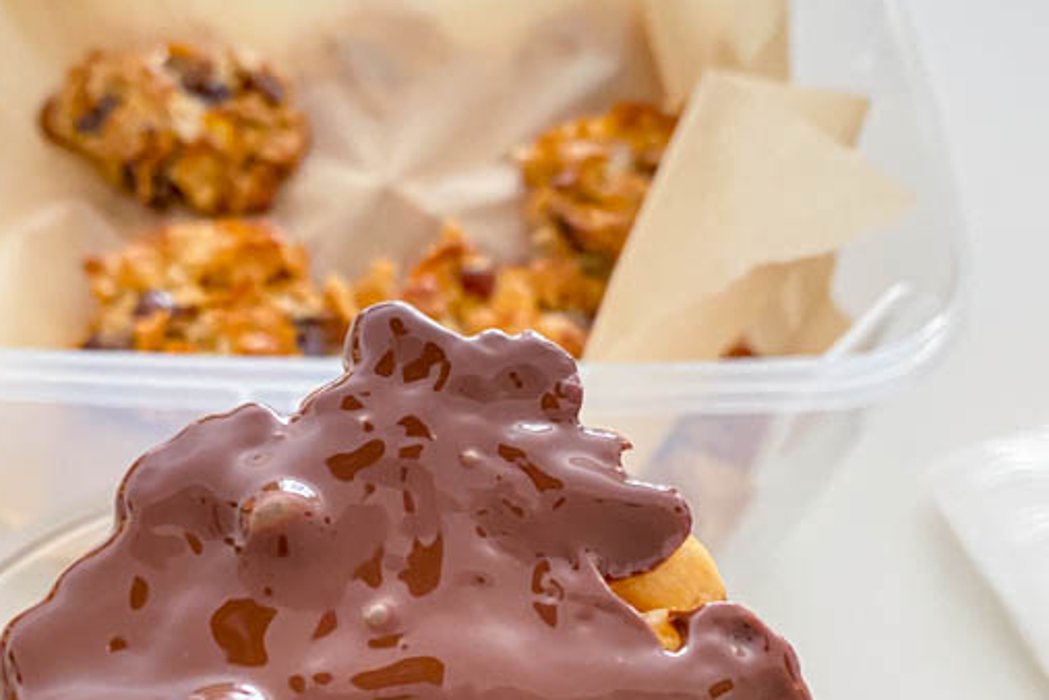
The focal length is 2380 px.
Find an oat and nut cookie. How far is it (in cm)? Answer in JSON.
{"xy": [214, 293], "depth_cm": 48.9}
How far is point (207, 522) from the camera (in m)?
0.287
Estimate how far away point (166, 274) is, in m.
0.491
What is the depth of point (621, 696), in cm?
27.9
